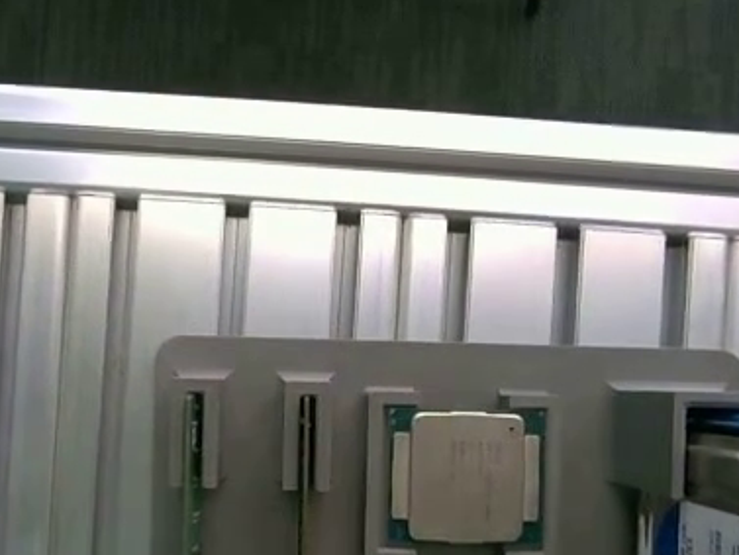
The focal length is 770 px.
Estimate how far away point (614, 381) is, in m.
0.271
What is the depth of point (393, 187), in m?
0.278
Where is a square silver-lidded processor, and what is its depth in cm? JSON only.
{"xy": [465, 454], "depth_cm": 25.5}
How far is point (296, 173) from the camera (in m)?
0.278
